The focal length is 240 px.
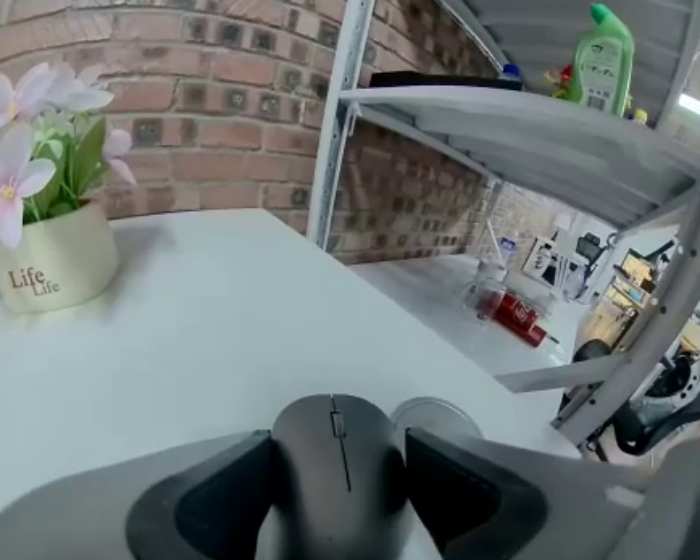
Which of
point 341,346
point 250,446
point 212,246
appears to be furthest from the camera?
point 212,246

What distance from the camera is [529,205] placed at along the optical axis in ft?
5.46

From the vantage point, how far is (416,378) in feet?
0.54

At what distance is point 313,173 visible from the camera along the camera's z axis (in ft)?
1.81

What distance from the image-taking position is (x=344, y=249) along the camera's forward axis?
2.356 feet

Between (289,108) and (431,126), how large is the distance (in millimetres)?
345

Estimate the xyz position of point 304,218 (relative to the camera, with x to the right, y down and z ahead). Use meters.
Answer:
(-0.112, -0.153, 0.593)

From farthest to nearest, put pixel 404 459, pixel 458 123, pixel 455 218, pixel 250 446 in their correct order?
pixel 455 218 → pixel 458 123 → pixel 404 459 → pixel 250 446

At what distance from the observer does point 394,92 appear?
357mm

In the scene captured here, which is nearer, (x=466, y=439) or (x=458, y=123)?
(x=466, y=439)

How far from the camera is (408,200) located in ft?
2.62

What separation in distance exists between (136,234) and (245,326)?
10.98 inches

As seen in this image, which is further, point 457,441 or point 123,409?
point 123,409

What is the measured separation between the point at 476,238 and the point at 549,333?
0.73 metres

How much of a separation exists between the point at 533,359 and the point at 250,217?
0.68 metres

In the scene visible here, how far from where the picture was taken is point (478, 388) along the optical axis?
166mm

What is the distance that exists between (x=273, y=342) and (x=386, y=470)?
11.7 cm

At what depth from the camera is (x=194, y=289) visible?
7.93 inches

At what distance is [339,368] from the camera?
0.519 ft

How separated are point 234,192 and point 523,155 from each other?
2.151ft

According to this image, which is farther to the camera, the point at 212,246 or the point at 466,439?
the point at 212,246

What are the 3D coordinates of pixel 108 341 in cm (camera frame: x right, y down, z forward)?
(-17.3, 3.9, 12.5)

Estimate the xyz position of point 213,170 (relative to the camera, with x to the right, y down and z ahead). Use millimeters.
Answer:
(-256, -217, 414)
